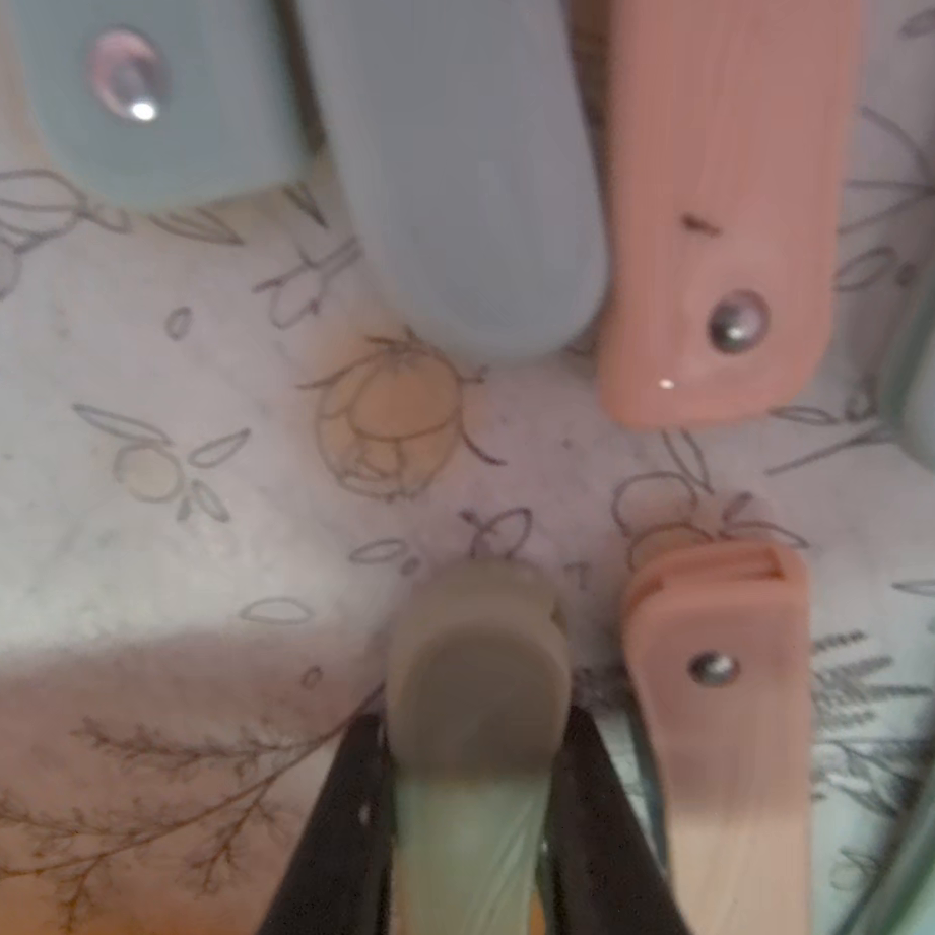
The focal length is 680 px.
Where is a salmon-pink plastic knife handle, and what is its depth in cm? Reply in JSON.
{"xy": [718, 602], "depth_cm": 8.0}
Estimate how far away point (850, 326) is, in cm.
7.1
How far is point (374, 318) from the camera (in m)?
0.07
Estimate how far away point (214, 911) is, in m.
0.11
